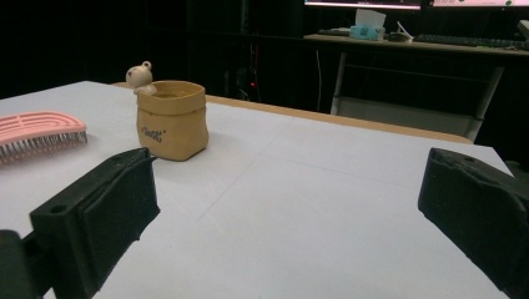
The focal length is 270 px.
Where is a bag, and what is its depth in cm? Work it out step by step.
Location: (172, 118)
Endpoints: (136, 123), (205, 118)
Span in pixels = sqrt((205 - 136)^2 + (123 - 118)^2) = 69 px
Actual span: about 7.9 cm
Depth = focal length * actual span / span in pixels = 270 * 7.9 / 69 = 30.9 cm
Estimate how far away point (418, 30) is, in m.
1.662
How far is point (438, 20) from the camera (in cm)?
162.5
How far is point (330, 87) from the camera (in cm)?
173.9
